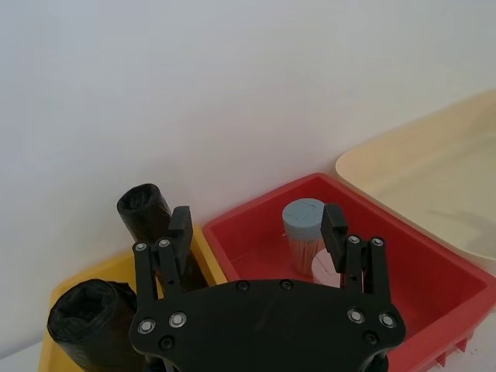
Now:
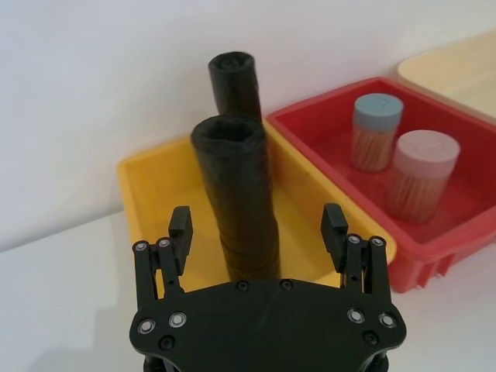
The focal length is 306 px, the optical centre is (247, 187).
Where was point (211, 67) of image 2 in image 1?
[117, 205]
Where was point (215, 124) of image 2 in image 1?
[78, 293]
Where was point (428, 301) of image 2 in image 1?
out of view
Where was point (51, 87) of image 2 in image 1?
out of view
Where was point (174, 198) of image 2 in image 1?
hidden
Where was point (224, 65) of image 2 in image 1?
[132, 203]
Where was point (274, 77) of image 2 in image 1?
[206, 190]
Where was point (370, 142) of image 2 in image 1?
[301, 251]
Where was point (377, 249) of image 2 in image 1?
on the gripper
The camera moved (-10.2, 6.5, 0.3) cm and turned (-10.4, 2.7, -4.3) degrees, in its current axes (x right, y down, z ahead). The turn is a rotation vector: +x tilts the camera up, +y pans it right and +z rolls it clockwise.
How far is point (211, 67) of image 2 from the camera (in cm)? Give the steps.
In image 1: (117, 205)
Lens distortion: small
Without the rotation = (117, 205) rotated by (10.4, -2.7, 4.3) degrees = (99, 138)
Shift in x = 99 - 211 = -112 px
Pixels from centre = 99 - 247 = -148 px
Depth = (focal length · move right - pixels from centre · move ahead) / shift = (306 · (-10.2) - (-148) · 0.3) / (-112) = (-3121.2 - (-44.4)) / (-112) = -3076.8 / (-112) = 27.5 cm
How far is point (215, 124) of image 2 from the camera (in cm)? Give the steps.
In image 1: (78, 293)
Lens distortion: small
Without the rotation = (78, 293) rotated by (10.4, -2.7, 4.3) degrees = (61, 223)
Shift in x = 61 - 215 = -154 px
Pixels from centre = 61 - 247 = -186 px
Depth = (focal length · move right - pixels from centre · move ahead) / shift = (306 · (-10.2) - (-186) · 0.3) / (-154) = (-3121.2 - (-55.8)) / (-154) = -3065.4 / (-154) = 19.9 cm
